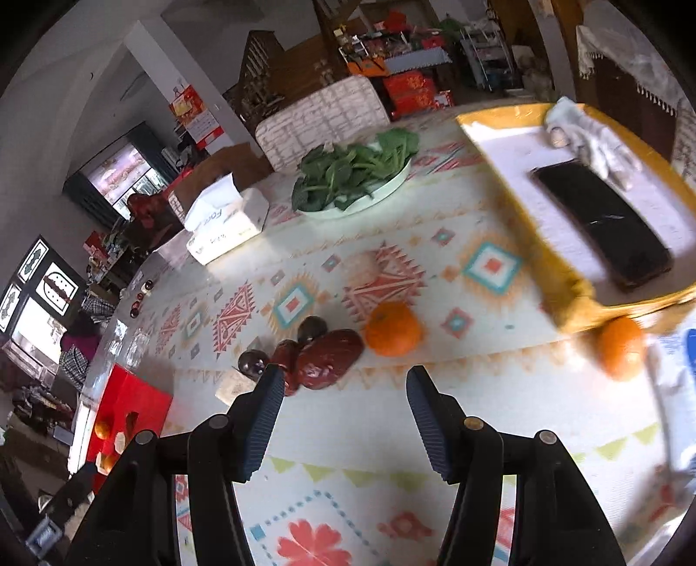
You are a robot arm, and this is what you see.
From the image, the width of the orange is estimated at 4 centimeters.
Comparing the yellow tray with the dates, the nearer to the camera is the yellow tray.
